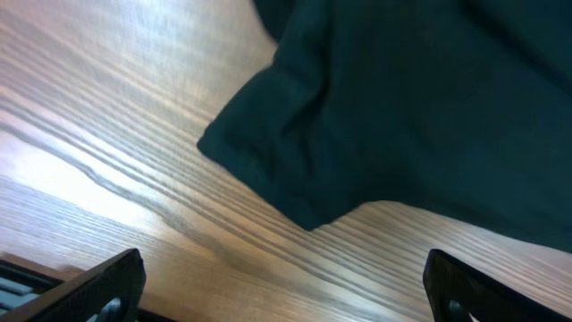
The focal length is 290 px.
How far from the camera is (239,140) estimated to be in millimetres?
252

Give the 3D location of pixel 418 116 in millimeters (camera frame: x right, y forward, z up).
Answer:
(124, 270, 42)

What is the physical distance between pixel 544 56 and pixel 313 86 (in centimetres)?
21.5

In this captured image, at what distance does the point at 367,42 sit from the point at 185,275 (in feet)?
0.912

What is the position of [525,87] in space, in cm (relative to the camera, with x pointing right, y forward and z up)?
(22.4, 26.9, 7.0)

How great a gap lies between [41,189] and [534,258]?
1.680 feet

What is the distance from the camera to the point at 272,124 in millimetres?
251

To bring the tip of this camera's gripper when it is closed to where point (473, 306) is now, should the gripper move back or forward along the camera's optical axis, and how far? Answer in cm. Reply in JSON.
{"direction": "back", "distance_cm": 2.3}

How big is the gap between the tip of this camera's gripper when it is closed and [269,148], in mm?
171

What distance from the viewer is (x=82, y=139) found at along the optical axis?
25.8cm

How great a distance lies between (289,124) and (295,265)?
0.147 metres

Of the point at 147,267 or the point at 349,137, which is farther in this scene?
the point at 147,267

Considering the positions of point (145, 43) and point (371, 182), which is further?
point (371, 182)

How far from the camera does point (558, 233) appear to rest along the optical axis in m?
0.311

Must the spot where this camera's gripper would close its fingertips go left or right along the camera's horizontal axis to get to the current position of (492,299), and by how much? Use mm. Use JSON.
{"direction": "right", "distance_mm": 48}

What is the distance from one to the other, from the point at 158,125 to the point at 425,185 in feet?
0.860

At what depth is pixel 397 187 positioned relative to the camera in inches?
11.25

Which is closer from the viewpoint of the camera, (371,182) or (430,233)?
(371,182)

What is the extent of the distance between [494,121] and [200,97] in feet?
0.914

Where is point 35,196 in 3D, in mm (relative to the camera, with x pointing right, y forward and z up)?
(-233, 266, -32)

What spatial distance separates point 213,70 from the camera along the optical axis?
253mm

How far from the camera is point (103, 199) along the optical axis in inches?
10.67

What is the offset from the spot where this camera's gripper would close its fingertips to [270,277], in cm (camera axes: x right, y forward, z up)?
(-1.6, 20.6, -8.7)

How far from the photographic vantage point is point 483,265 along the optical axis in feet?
1.037

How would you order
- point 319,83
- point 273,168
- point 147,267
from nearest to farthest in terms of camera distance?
point 319,83
point 273,168
point 147,267

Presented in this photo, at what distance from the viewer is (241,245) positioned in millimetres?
291

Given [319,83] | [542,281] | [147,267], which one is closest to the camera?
[319,83]
